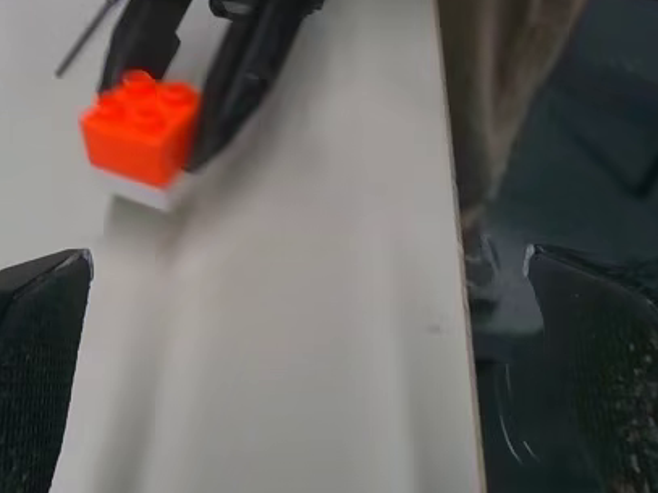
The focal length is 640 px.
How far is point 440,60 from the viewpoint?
12.10 inches

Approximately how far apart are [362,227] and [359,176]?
2.6cm

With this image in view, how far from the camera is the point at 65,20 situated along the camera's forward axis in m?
0.34

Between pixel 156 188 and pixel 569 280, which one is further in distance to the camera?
pixel 156 188

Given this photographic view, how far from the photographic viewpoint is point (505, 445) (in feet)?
1.25

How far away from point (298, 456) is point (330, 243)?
7.7 centimetres

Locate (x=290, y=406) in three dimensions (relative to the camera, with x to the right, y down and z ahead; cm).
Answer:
(-1.2, 4.7, 19.1)

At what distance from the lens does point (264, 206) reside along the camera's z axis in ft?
0.79

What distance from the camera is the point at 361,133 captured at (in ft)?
0.88

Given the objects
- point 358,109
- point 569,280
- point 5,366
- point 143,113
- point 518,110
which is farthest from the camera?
point 518,110

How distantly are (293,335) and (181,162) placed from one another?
0.219 feet

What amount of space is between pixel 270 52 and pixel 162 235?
7.7cm

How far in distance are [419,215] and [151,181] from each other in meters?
0.10

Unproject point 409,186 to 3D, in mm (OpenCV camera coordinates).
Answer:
(30, -23, 248)

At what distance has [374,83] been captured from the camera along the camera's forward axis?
11.58 inches

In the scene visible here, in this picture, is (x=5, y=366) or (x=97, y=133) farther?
(x=97, y=133)

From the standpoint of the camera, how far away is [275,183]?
248mm

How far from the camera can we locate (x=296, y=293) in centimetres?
21.6

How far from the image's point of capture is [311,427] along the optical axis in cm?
18.7

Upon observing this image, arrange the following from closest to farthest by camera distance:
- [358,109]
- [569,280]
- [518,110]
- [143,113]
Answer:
[569,280] < [143,113] < [358,109] < [518,110]

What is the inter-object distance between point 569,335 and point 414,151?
17.3 centimetres

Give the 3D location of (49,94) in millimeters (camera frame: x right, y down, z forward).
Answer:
(-134, -73, 291)
